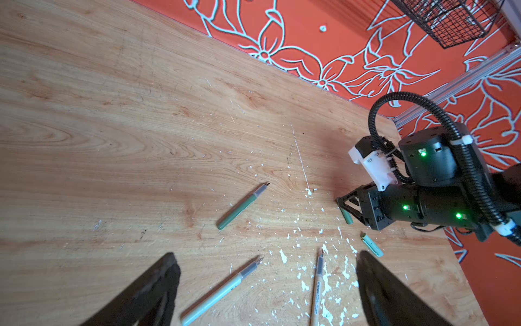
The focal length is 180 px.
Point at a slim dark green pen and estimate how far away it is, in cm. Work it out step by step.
Location: (247, 203)
Endpoints: (218, 228), (269, 183)
Size in the image = sqrt((269 - 218)^2 + (228 - 183)^2) = 68 px
Physical size ≈ 11.7 cm
Depth = focal length * physical size / size in the image = 180 * 11.7 / 68 = 31.0 cm
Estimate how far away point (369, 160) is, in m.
0.333
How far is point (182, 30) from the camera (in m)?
0.438
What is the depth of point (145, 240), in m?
0.237
